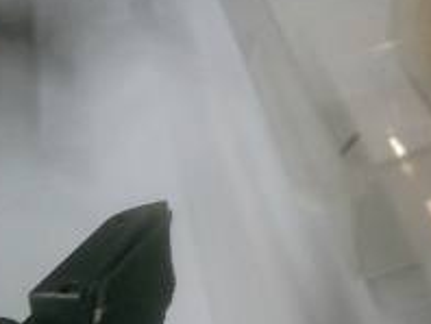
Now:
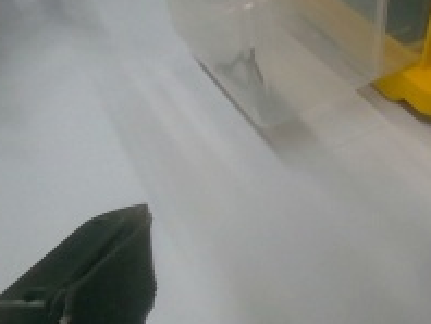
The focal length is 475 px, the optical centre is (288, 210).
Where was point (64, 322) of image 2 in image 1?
on the gripper
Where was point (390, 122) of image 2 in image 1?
out of view
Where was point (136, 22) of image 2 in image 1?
[229, 37]
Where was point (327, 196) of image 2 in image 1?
out of view
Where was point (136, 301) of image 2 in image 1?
on the gripper
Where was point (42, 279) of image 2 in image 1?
on the gripper
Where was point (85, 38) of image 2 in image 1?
[171, 53]
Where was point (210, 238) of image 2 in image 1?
out of view
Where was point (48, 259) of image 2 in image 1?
on the gripper
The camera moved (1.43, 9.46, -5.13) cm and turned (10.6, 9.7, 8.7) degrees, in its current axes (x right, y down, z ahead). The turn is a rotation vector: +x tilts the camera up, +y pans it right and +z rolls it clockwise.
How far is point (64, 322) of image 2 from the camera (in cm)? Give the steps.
Match in image 1: it moves with the camera, so can't triangulate
Depth by eye ~ 6.4 cm
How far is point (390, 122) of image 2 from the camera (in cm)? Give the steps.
Match in image 1: out of view, so can't triangulate
Depth by eye ~ 26.1 cm
